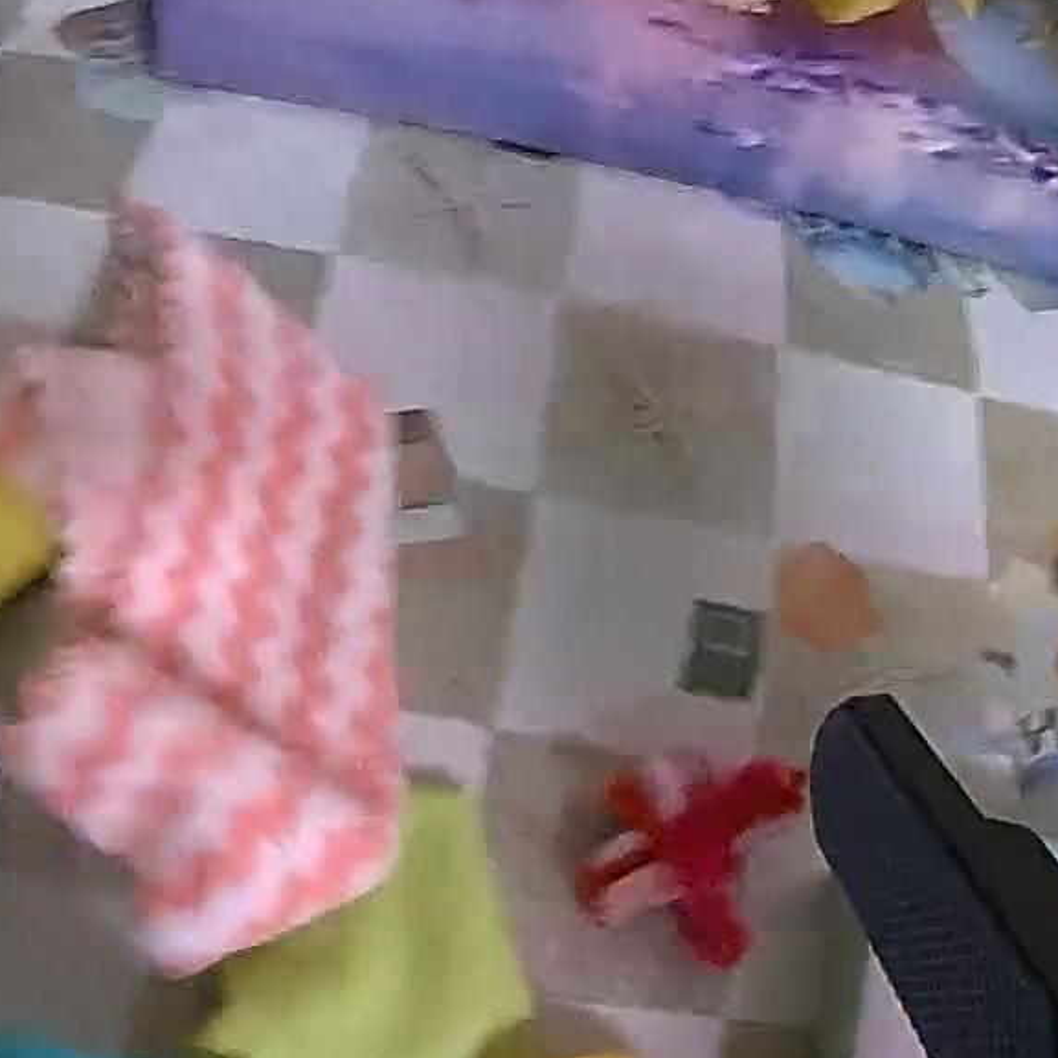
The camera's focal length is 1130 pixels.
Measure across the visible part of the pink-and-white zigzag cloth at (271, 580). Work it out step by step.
Actual span ≈ 7.7 cm
Edges: (61, 599), (390, 570)
Span in the image = √((390 − 61)² + (599 − 570)²) = 330 px
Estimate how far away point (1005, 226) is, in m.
0.327
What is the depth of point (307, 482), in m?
0.271
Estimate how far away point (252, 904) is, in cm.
20.4
